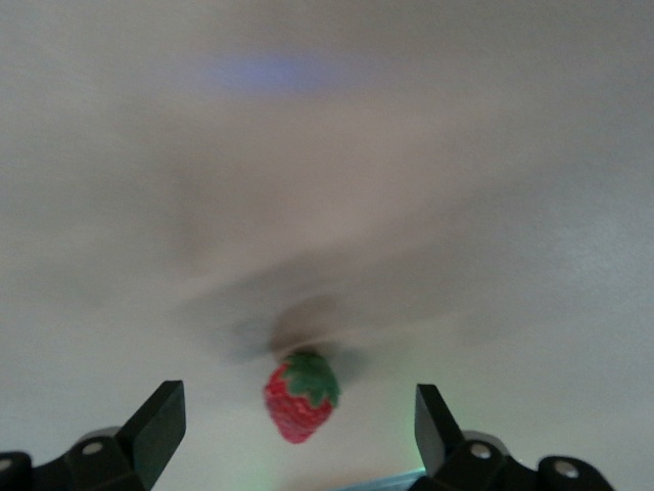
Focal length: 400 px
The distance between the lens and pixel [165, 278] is 5.9in.
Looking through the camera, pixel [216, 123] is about 4.7in away.
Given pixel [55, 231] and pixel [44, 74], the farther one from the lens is pixel [55, 231].
